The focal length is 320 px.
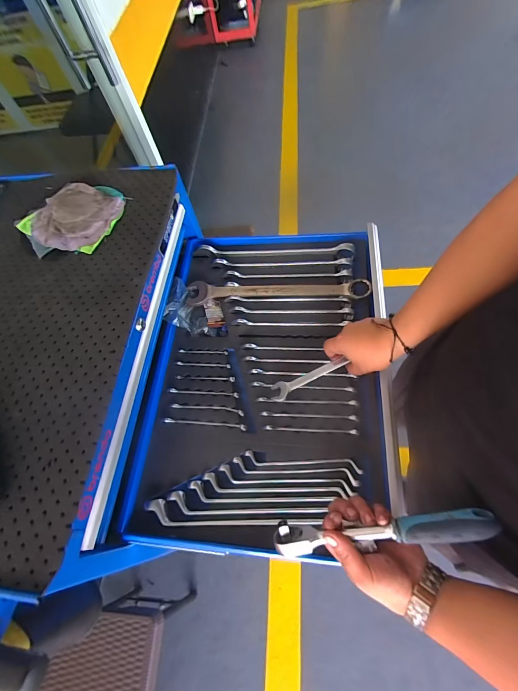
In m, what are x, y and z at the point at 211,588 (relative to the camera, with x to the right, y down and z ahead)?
(-0.166, 0.855, 1.120)

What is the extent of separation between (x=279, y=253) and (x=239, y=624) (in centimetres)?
119.6

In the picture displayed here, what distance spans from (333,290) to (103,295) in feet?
1.322

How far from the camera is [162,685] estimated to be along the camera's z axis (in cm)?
97.4

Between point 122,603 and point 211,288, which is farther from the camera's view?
point 122,603

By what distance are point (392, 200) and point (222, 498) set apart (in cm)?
214.1

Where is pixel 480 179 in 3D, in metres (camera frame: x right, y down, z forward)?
(1.395, -1.043, 2.004)

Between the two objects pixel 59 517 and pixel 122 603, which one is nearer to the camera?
pixel 59 517

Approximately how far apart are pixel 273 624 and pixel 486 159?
9.028 feet

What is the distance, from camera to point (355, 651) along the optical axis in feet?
3.277

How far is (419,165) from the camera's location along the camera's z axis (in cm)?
207.9

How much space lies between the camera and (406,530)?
1.139ft

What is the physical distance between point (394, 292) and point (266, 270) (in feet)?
3.488

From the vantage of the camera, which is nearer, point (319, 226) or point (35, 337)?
point (35, 337)

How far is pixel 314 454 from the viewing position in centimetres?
50.6

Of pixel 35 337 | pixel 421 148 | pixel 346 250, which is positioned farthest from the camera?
pixel 421 148

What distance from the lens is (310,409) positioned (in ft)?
1.760

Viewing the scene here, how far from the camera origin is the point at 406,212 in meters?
2.021

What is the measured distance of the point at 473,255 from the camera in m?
0.352

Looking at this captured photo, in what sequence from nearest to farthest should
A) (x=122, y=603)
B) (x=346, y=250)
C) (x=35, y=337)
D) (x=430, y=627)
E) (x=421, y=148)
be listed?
1. (x=430, y=627)
2. (x=35, y=337)
3. (x=346, y=250)
4. (x=122, y=603)
5. (x=421, y=148)

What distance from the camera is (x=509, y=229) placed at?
0.323 m

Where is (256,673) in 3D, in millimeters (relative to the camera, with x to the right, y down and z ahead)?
(-9, 1050, 1019)

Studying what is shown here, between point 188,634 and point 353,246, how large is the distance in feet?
4.178
